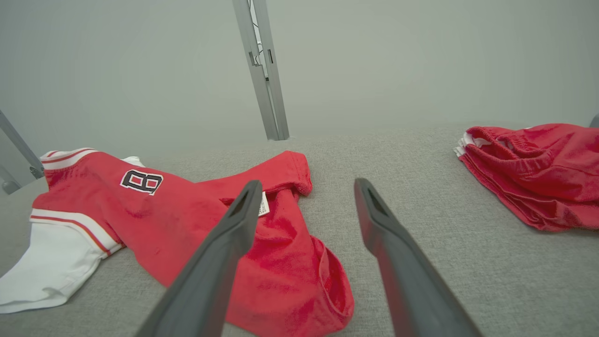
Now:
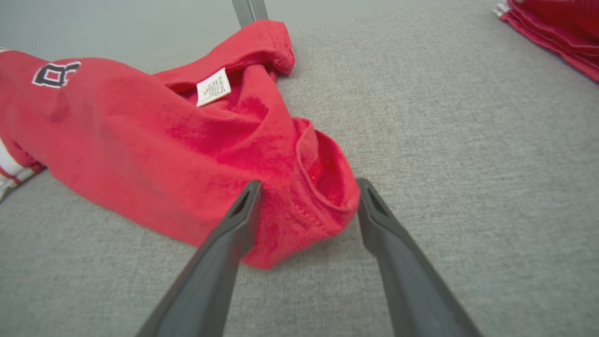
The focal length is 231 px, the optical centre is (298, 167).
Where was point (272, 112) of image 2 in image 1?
[299, 235]
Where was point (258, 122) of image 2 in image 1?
[288, 239]
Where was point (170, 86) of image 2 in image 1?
[224, 200]
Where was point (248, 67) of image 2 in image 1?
[280, 191]
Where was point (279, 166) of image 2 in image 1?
[302, 274]
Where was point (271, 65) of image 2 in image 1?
[295, 189]
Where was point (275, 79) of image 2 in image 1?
[297, 199]
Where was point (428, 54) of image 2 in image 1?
[404, 187]
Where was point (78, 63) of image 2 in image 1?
[161, 177]
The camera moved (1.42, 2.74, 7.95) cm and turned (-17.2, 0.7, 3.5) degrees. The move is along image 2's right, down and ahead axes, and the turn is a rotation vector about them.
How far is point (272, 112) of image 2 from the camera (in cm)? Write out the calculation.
Same point in image 1: (299, 235)
Lens distortion: small
Without the rotation = (299, 235) rotated by (17.2, -0.7, -3.5) degrees = (298, 164)
Disparity in y = 164 - 112 = 52 px
Pixels from centre = 164 - 167 = -3 px
Depth = (focal length × move down - pixels from centre × move ahead) / disparity = (231 × 2.74 - (-3) × 7.95) / 52 = (632.94 - (-23.85)) / 52 = 656.79 / 52 = 12.6 cm
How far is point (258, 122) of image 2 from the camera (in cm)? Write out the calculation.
Same point in image 1: (288, 239)
Lens distortion: small
Without the rotation = (288, 239) rotated by (17.2, -0.7, -3.5) degrees = (288, 168)
Disparity in y = 168 - 122 = 46 px
Pixels from centre = 168 - 167 = 1 px
Depth = (focal length × move down - pixels from centre × move ahead) / disparity = (231 × 2.74 - 1 × 7.95) / 46 = (632.94 - 7.95) / 46 = 624.99 / 46 = 13.6 cm
